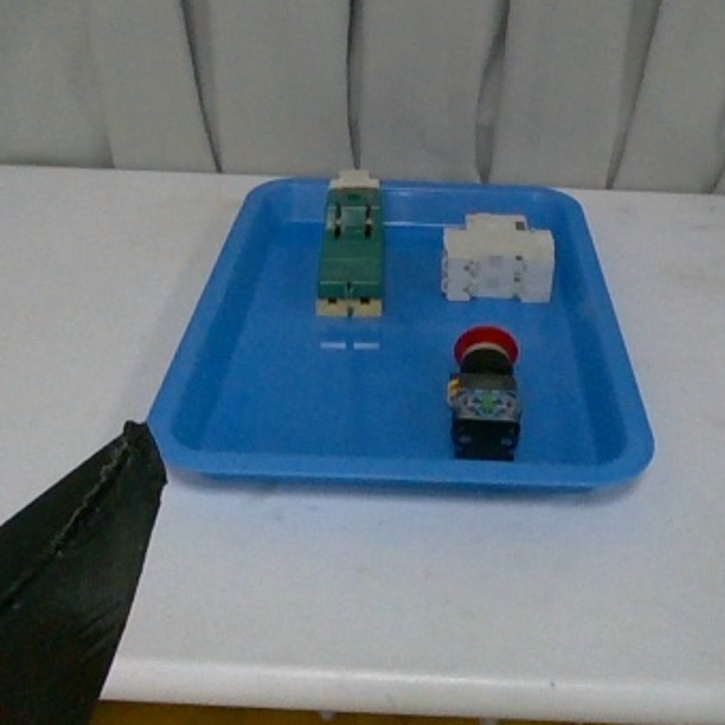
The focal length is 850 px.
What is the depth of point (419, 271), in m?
0.637
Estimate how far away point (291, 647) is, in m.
0.369
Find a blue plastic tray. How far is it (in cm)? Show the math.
Location: (276, 391)
Edges: (187, 325), (622, 342)
Span in the image = sqrt((622 - 187)^2 + (342 - 325)^2) = 435 px
True span ≈ 26.4 cm
Distance from the camera = focal length * true span / span in the image = 850 * 26.4 / 435 = 51.6 cm
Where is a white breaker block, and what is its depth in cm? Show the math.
Location: (497, 256)
Edges: (444, 256), (553, 259)
Span in the image = sqrt((553 - 444)^2 + (259 - 256)^2) = 109 px
True span ≈ 7.5 cm
Distance from the camera = focal length * true span / span in the image = 850 * 7.5 / 109 = 58.5 cm
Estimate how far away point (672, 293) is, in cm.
62.4
